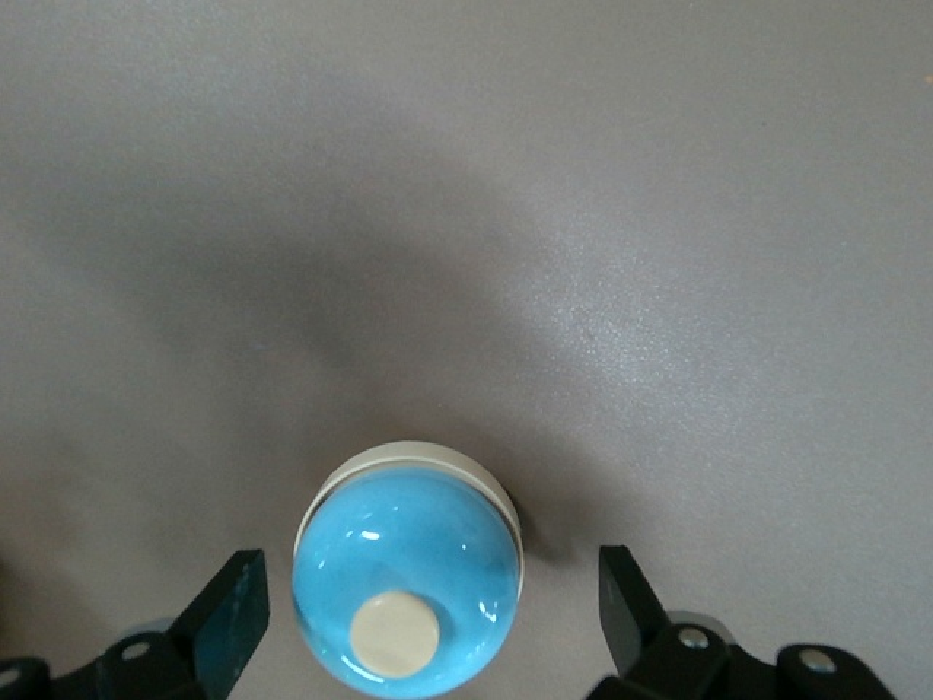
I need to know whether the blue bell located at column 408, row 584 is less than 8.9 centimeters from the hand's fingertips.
Yes
